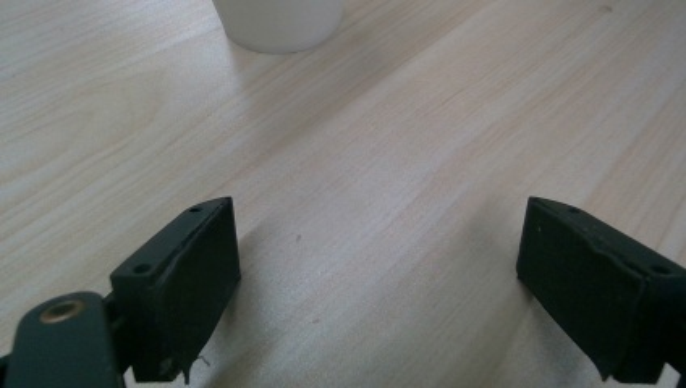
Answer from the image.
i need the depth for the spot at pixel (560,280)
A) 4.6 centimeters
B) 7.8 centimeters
B
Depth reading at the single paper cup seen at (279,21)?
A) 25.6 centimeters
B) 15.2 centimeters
B
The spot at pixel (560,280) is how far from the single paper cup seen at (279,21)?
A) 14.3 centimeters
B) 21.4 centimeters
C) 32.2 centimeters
A
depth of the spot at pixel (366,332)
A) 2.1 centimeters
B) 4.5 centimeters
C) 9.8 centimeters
C
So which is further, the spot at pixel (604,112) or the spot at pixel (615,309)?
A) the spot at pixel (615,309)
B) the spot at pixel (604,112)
B
